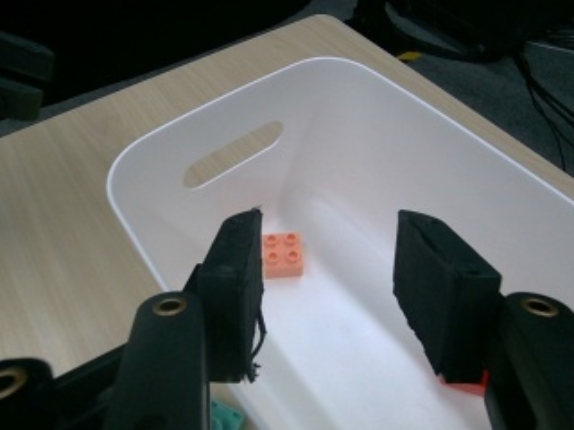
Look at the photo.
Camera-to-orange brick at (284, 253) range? The camera is 0.320 metres from the orange brick at (284, 253).
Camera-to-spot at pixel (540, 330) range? The camera is 0.060 metres from the spot at pixel (540, 330).
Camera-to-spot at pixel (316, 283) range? The camera is 0.323 metres from the spot at pixel (316, 283).
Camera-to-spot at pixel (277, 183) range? The camera is 0.331 metres from the spot at pixel (277, 183).
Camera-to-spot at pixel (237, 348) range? The camera is 0.075 metres from the spot at pixel (237, 348).
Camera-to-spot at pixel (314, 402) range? The camera is 0.272 metres from the spot at pixel (314, 402).
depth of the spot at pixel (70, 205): The depth is 0.369 metres.
